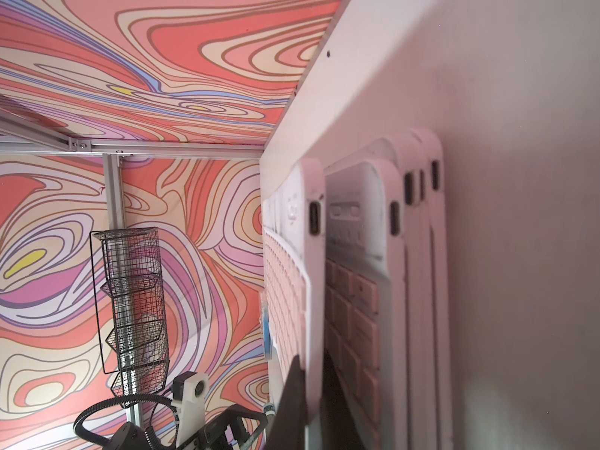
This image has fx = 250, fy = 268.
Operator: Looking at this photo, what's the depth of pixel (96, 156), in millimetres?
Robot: The depth is 664 millimetres.
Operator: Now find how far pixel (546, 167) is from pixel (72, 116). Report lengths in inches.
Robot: 27.1 inches or so.
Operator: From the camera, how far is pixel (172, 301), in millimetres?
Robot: Its depth is about 738 millimetres.
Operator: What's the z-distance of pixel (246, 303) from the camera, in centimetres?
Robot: 78.8 centimetres.
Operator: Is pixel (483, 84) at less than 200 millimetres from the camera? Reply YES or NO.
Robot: YES.
